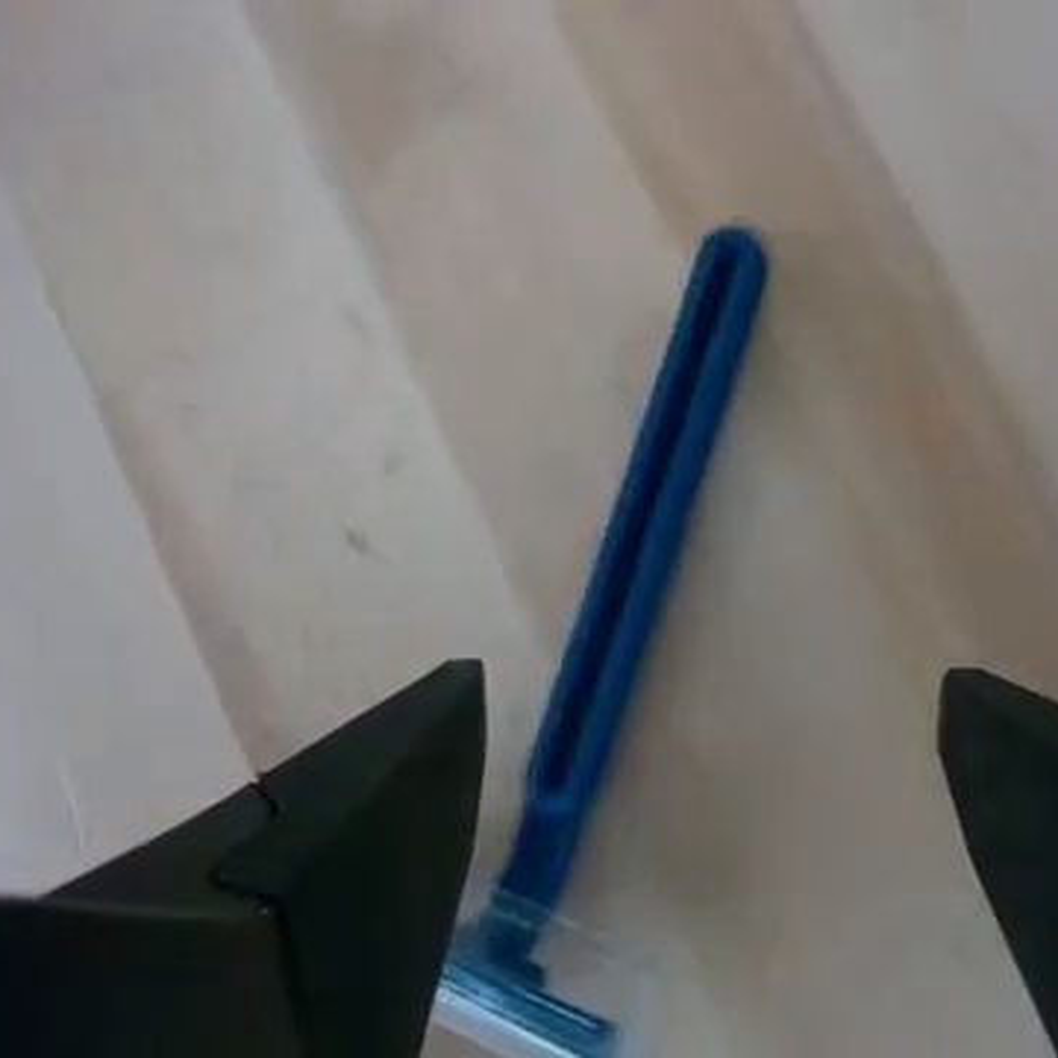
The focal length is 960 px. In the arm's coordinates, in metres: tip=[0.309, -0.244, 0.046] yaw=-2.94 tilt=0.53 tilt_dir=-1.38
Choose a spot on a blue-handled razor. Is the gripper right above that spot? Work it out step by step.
Blue-handled razor: pixel (636, 633)
Where the gripper would land: (704, 705)
Error right in the image ≈ -0.009 m
Error up in the image ≈ 0.010 m
Image right, in the arm's axes = (cos(yaw), sin(yaw)) = (cos(-2.94), sin(-2.94)) = (-0.980, -0.200)
Image up, in the arm's axes = (-sin(yaw), cos(yaw)) = (0.200, -0.980)
Move = error right × image right + error up × image up = -0.009 × (-0.980, -0.200) + 0.010 × (0.200, -0.980) = (0.011, -0.008) m
New position = tip + move = (0.309, -0.244) + (0.011, -0.008) = (0.320, -0.252) m
Length of the move = √(0.011² + (-0.008)²) = 0.014 m
Lined up (within 0.02 m)? 0.014 < 0.02, so yes
